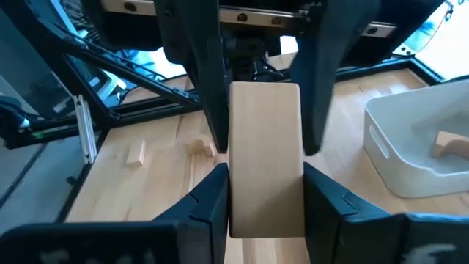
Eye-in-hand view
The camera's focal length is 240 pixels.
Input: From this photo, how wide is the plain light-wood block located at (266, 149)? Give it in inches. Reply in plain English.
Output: 1.1 inches wide.
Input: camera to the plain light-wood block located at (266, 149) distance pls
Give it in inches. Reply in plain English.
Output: About 3.7 inches from the camera.
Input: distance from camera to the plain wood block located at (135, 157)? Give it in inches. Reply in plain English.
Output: Approximately 19.1 inches.
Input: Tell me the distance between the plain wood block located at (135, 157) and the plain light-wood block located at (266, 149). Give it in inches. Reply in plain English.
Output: The distance is about 17.8 inches.
